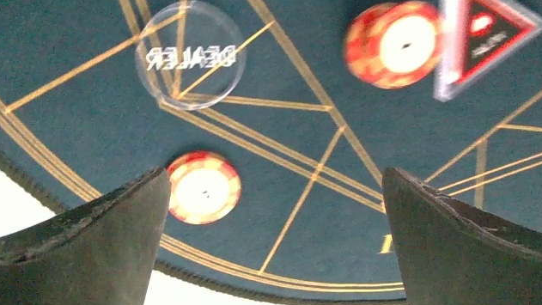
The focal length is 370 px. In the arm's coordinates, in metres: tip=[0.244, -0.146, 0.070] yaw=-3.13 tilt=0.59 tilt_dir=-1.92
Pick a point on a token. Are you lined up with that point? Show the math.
Token: at (204, 177)
Where the gripper would land: (249, 127)
Gap right in the picture ≈ -0.026 m
Gap up in the picture ≈ -0.025 m
Picture right, in the arm's axes = (cos(yaw), sin(yaw)) = (cos(-3.13), sin(-3.13)) = (-1.000, -0.012)
Picture up, in the arm's axes = (-sin(yaw), cos(yaw)) = (0.012, -1.000)
Move = gap right × picture right + gap up × picture up = -0.026 × (-1.000, -0.012) + (-0.025) × (0.012, -1.000) = (0.026, 0.025) m
Target = tip + move = (0.244, -0.146) + (0.026, 0.025) = (0.270, -0.121) m
Distance to move = √(0.026² + 0.025²) = 0.036 m
Lined up (within 0.02 m)? 0.036 ≥ 0.02, so no
